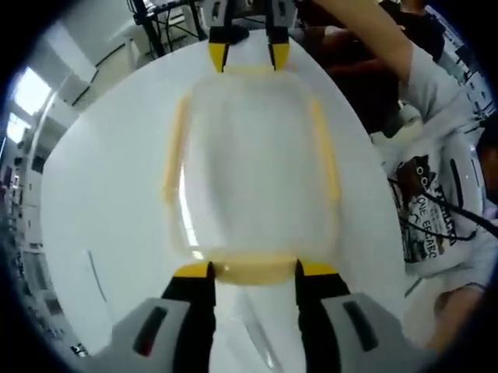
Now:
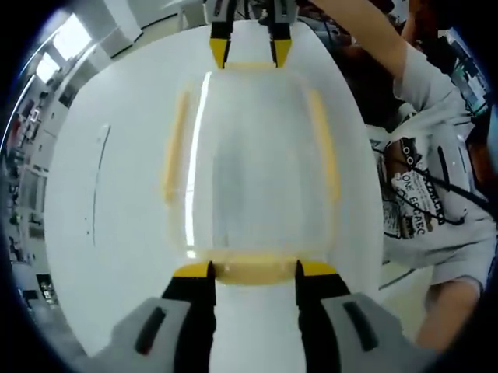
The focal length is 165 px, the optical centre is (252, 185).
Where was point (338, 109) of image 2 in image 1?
[366, 192]
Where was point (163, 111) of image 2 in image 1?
[142, 248]
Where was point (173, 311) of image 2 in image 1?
on the gripper
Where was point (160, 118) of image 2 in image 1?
[143, 259]
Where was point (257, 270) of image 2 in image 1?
moved
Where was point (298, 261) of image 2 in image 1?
on the gripper
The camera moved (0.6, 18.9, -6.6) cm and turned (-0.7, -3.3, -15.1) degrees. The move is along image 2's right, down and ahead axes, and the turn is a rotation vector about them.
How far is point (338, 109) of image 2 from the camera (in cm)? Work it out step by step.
Match in image 1: (366, 192)
Lens distortion: too large to triangulate
Depth ≈ 24.7 cm
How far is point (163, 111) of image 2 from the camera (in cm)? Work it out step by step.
Match in image 1: (142, 248)
Lens distortion: too large to triangulate
Depth ≈ 26.1 cm
